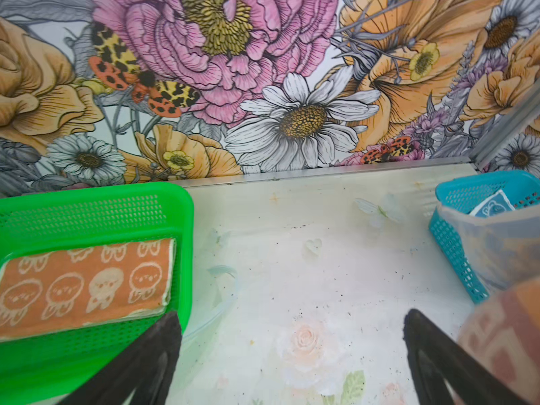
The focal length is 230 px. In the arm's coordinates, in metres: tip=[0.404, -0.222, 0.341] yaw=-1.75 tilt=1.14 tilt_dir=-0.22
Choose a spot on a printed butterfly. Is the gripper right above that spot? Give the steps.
Printed butterfly: at (116, 68)
Going straight down, the gripper lands at: (270, 372)
Offset right in the picture ≈ -0.264 m
Offset up in the picture ≈ 0.348 m
Picture right, in the arm's axes = (cos(yaw), sin(yaw)) = (cos(-1.75), sin(-1.75)) = (-0.178, -0.984)
Picture up, in the arm's axes = (-sin(yaw), cos(yaw)) = (0.984, -0.178)
Move = offset right × picture right + offset up × picture up = -0.264 × (-0.178, -0.984) + 0.348 × (0.984, -0.178) = (0.389, 0.198) m
Target = tip + move = (0.404, -0.222) + (0.389, 0.198) = (0.793, -0.024) m
Length of the move = √(0.389² + 0.198²) = 0.436 m
Lined up (within 0.02 m)? 0.436 ≥ 0.02, so no
